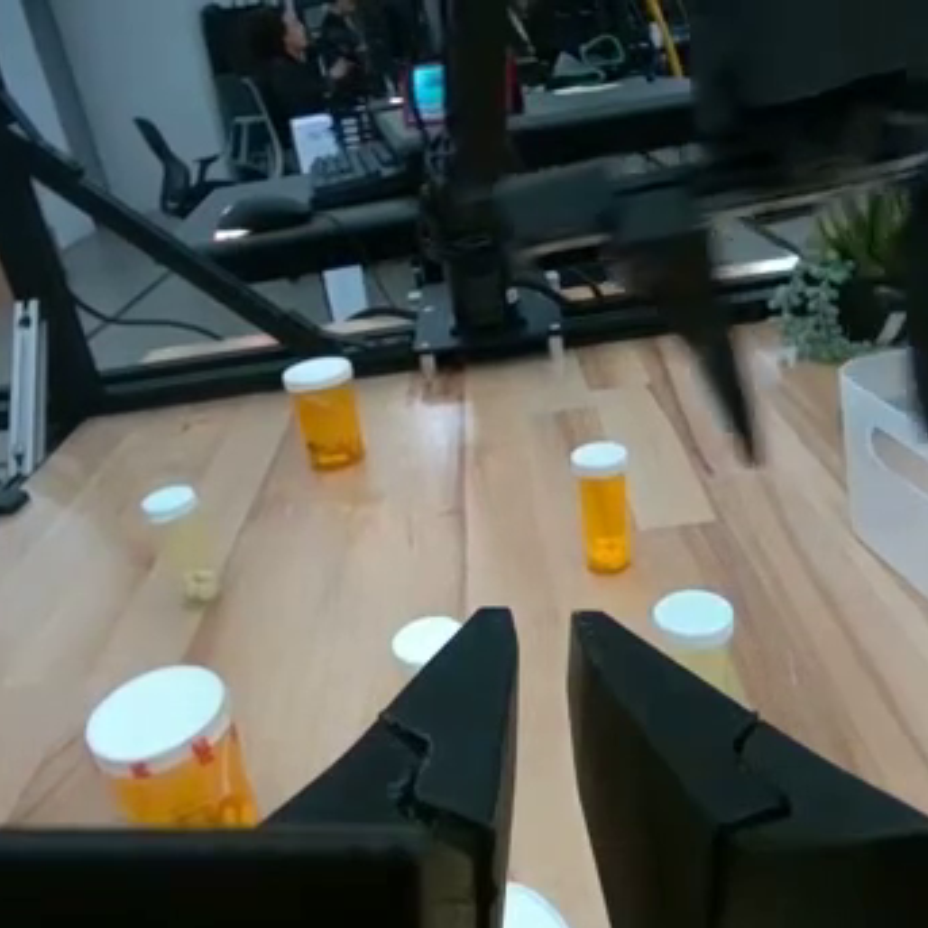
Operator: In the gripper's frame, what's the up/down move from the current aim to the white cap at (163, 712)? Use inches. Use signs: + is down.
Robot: 4.3
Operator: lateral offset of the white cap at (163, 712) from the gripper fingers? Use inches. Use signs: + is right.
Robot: -4.3
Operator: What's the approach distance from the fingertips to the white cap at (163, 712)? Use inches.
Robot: 5.6
